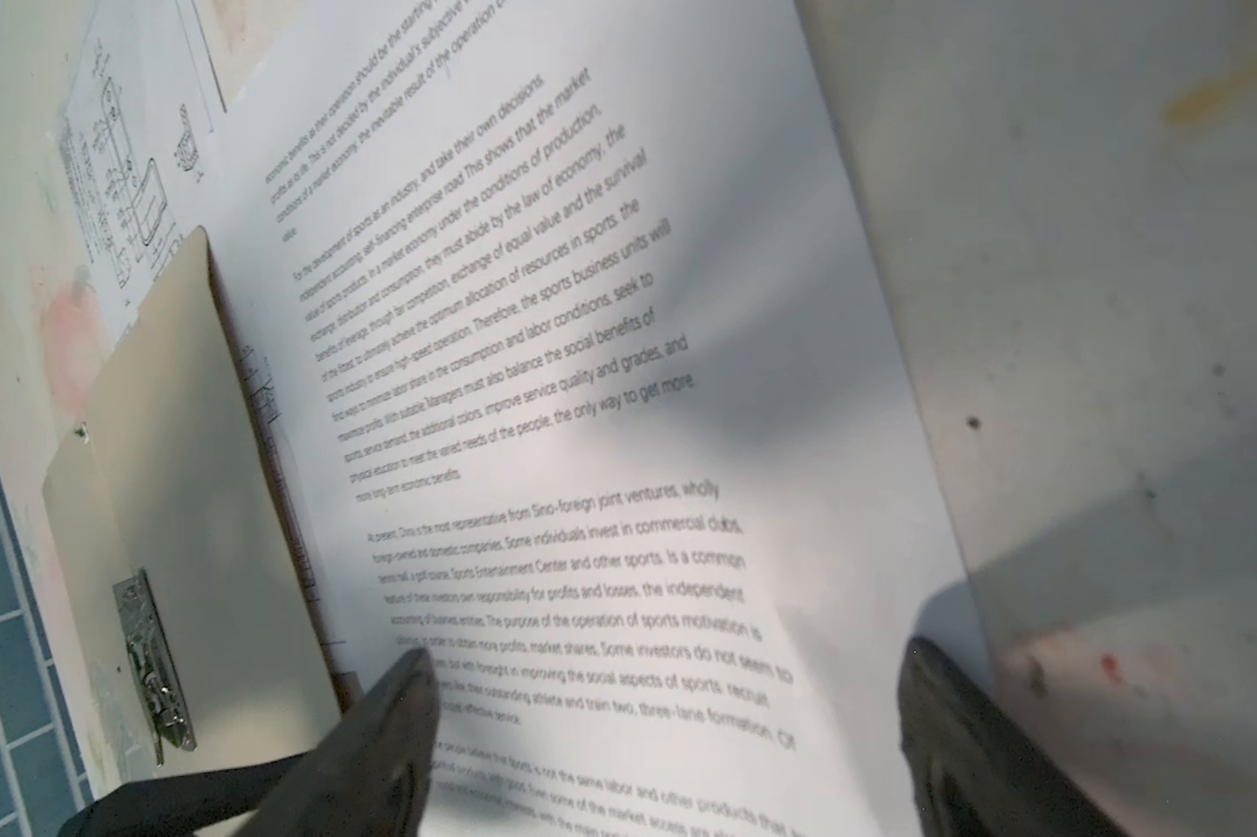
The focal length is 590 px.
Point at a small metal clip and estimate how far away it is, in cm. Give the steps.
Position in the image: (141, 624)
Opposite edges: (128, 579), (175, 745)
Apparent size = √((175 - 128)² + (745 - 579)²) = 173 px
Actual size ≈ 9.8 cm
Depth = focal length × actual size / apparent size = 590 × 9.8 / 173 = 33.4 cm
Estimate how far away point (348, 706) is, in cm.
21.9
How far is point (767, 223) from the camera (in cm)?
9.9
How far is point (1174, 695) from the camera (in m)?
0.08
